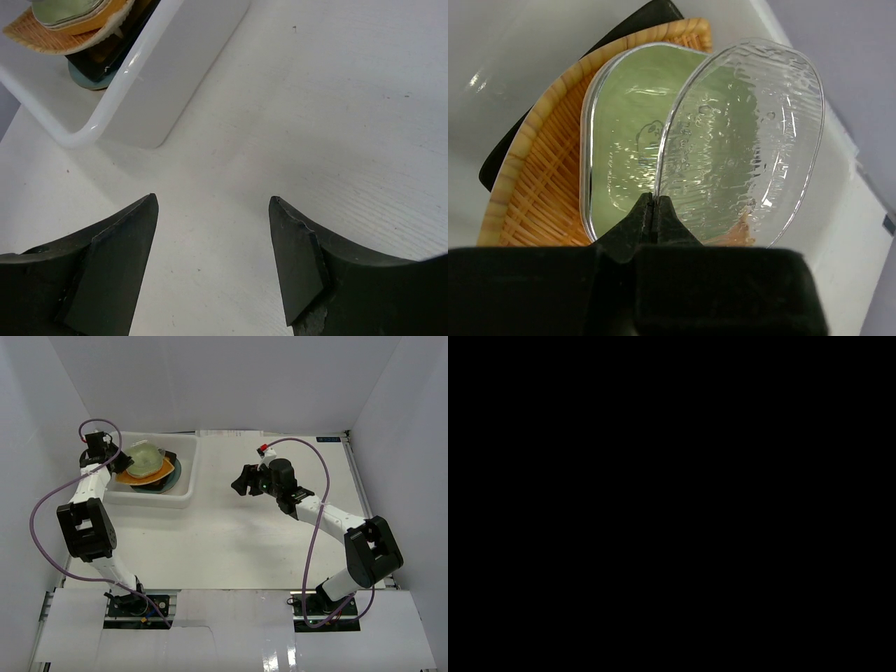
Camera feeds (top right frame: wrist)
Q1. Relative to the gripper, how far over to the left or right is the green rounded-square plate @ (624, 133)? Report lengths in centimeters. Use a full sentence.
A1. Seen from the wrist camera, the green rounded-square plate @ (624, 133) is offset from the fingertips by 2.2 centimeters left.

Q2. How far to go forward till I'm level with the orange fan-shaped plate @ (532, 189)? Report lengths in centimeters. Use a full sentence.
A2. Counting only the direction the gripper points, the orange fan-shaped plate @ (532, 189) is ahead of the jaw tips by 0.6 centimeters.

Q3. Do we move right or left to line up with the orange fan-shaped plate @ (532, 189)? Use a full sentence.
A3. Relative to my fingers, the orange fan-shaped plate @ (532, 189) is on my left.

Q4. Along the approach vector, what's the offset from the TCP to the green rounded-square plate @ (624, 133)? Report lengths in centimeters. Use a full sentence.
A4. The approach depth from the fingertips to the green rounded-square plate @ (624, 133) is about 4.8 centimeters.

